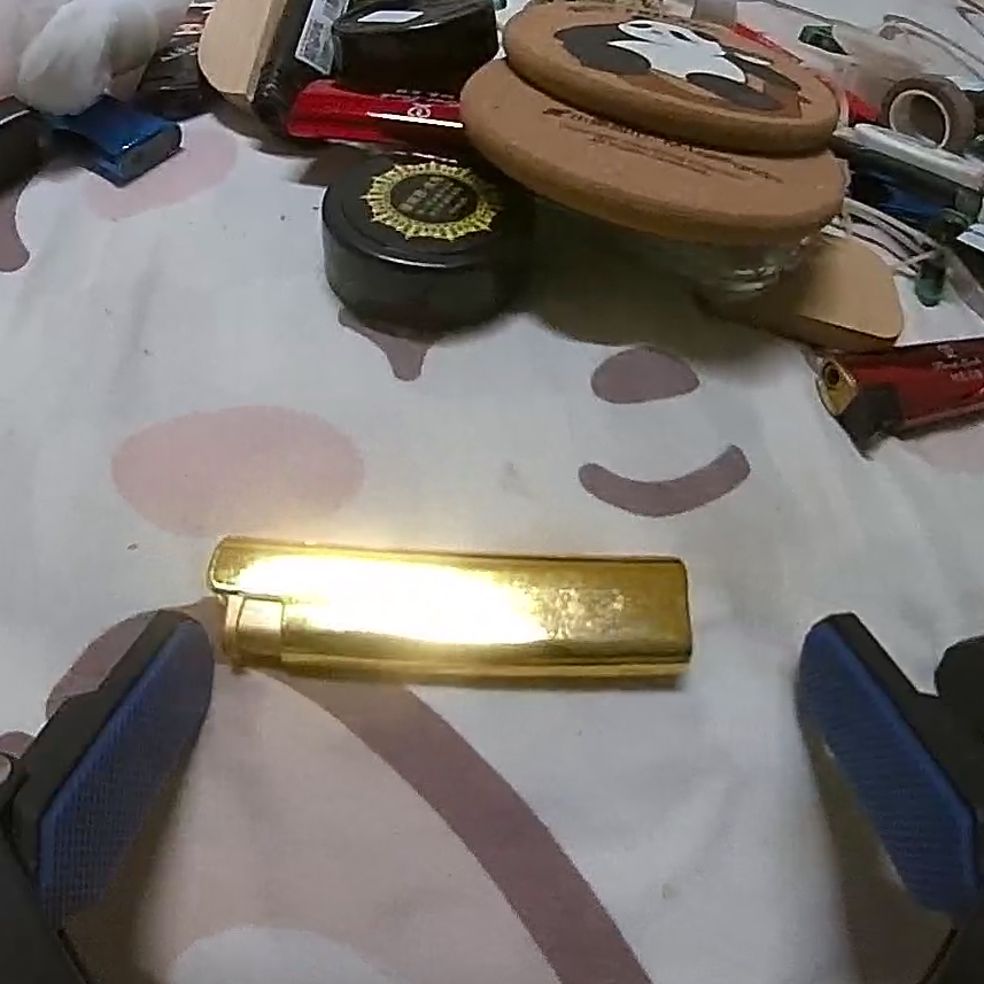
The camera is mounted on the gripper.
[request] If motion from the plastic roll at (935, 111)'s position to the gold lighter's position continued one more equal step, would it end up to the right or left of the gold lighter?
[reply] Left.
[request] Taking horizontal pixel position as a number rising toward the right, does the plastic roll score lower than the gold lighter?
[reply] No.
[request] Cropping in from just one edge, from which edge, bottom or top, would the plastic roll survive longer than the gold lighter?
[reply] Bottom.
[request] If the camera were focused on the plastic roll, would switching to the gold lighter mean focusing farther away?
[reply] No.
